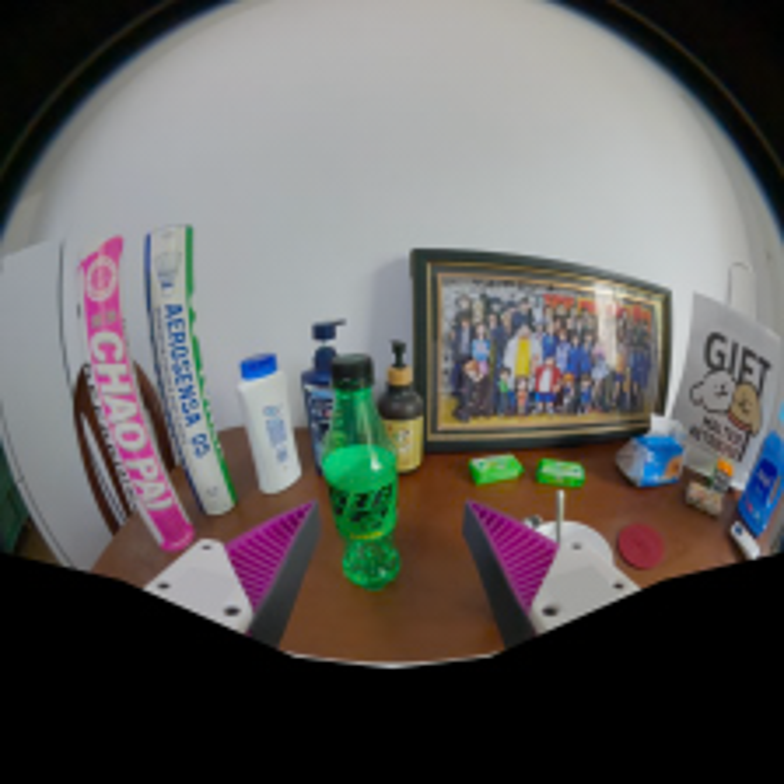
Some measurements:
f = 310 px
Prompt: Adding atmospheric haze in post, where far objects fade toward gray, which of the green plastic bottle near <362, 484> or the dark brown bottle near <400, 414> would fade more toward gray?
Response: the dark brown bottle

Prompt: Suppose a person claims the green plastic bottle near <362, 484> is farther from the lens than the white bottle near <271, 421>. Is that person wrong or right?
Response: wrong

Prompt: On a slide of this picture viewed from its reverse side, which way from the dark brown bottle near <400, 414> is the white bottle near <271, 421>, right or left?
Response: right

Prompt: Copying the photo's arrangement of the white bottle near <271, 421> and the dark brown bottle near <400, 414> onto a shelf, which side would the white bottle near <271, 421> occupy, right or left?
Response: left

